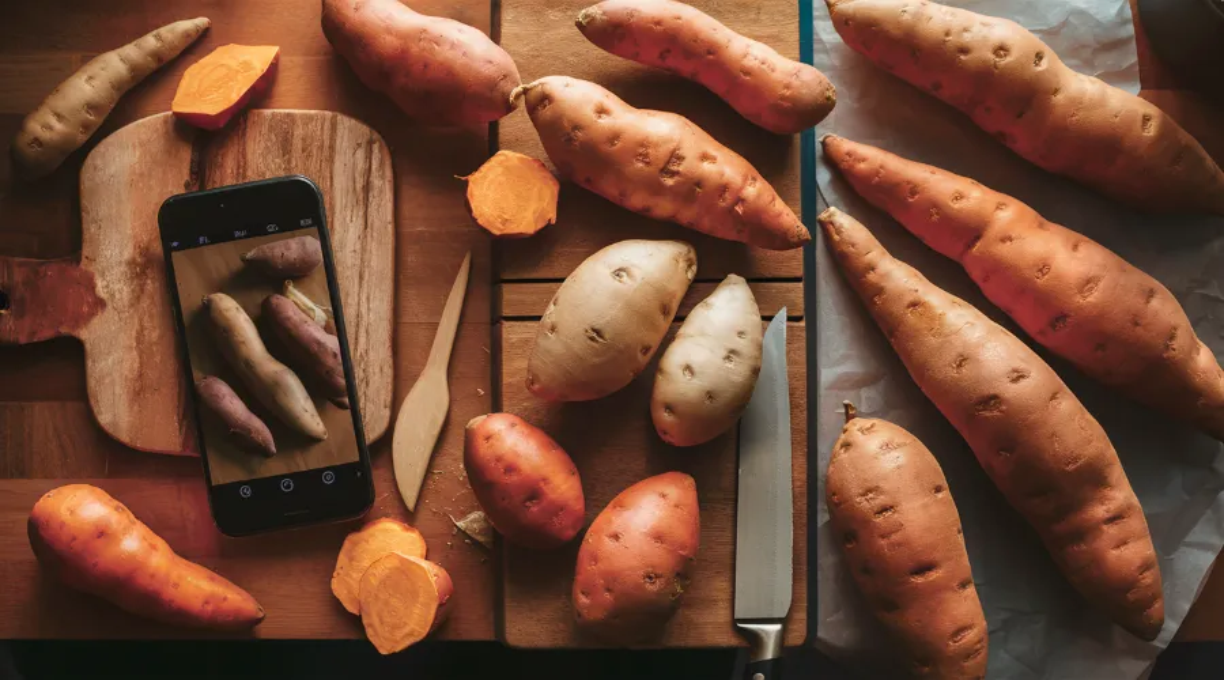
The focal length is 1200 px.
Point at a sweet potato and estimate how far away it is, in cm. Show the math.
Location: (1016, 429)
Endpoints: (833, 208), (1163, 620)
Size in the image = √((1163 − 833)² + (620 − 208)²) = 528 px
Actual size ≈ 21.7 cm
Depth = focal length × actual size ÷ size in the image = 1200 × 21.7 ÷ 528 = 49.3 cm
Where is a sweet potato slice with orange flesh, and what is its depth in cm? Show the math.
Location: (223, 83)
Endpoints: (176, 116), (279, 48)
Size in the image = √((279 − 176)² + (116 − 48)²) = 123 px
Actual size ≈ 5.3 cm
Depth = focal length × actual size ÷ size in the image = 1200 × 5.3 ÷ 123 = 51.7 cm
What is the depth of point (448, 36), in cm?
50.6
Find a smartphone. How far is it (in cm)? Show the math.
Location: (226, 271)
Endpoints: (226, 187), (297, 524)
Size in the image = √((297 − 226)² + (524 − 187)²) = 344 px
Actual size ≈ 14.5 cm
Depth = focal length × actual size ÷ size in the image = 1200 × 14.5 ÷ 344 = 50.6 cm
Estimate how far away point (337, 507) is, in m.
0.51
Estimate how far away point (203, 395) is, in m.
0.50
